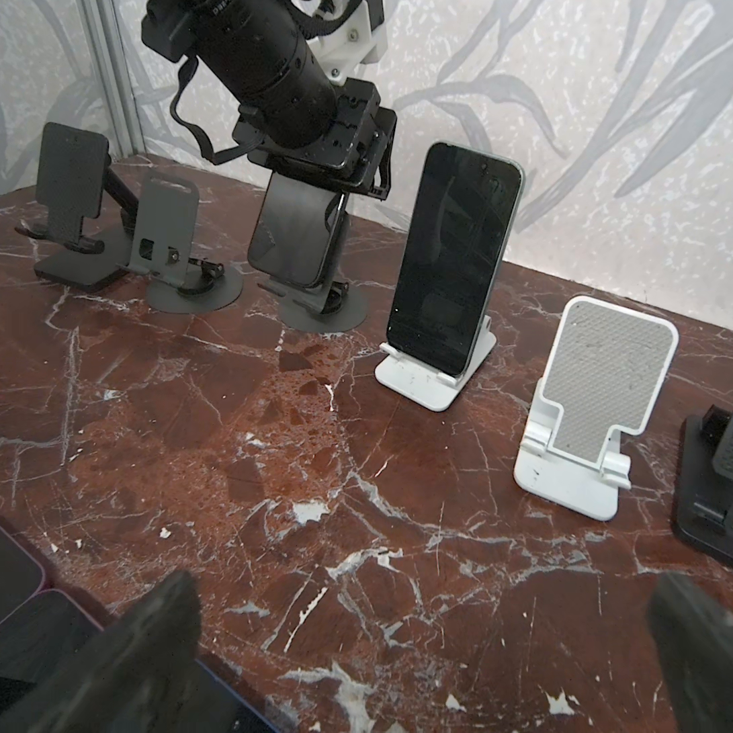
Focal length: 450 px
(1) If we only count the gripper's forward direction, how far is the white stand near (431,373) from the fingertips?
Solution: approx. 243 mm
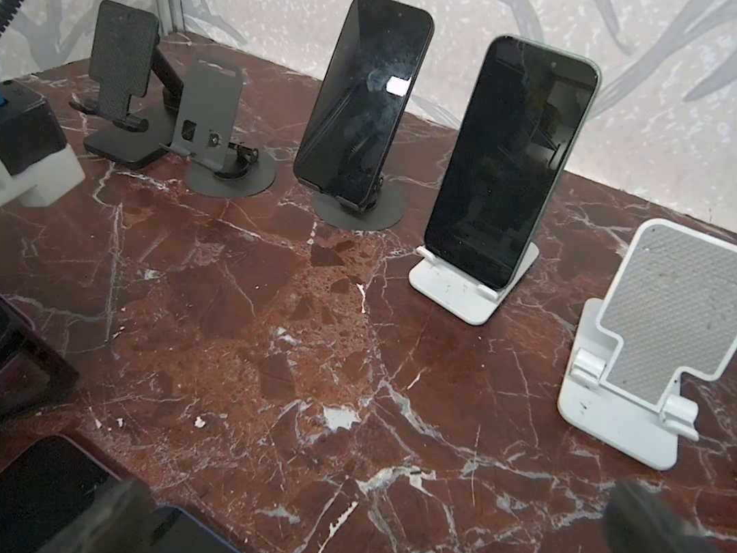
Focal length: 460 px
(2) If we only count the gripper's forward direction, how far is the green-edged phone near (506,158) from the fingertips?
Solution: approx. 225 mm
